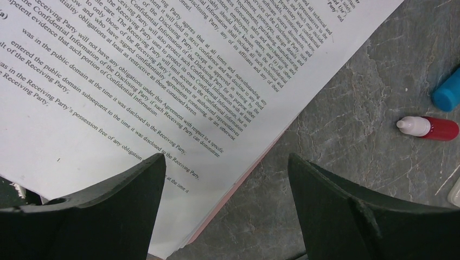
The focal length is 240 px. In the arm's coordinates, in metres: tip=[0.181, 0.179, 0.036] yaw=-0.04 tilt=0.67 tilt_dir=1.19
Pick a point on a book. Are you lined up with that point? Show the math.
Book: at (183, 78)
Where the gripper would land, going straight down: (217, 145)
Offset right in the picture ≈ -0.023 m
Offset up in the picture ≈ 0.048 m
Picture right, in the arm's axes = (cos(yaw), sin(yaw)) = (cos(-0.04), sin(-0.04)) = (0.999, -0.040)
Picture up, in the arm's axes = (-sin(yaw), cos(yaw)) = (0.040, 0.999)
Move = offset right · picture right + offset up · picture up = -0.023 · (0.999, -0.040) + 0.048 · (0.040, 0.999) = (-0.021, 0.049) m
New position = tip + move = (0.181, 0.179) + (-0.021, 0.049) = (0.160, 0.228) m
Distance to move = √((-0.021)² + 0.049²) = 0.053 m
Lined up (within 0.02 m)? 0.053 ≥ 0.02, so no
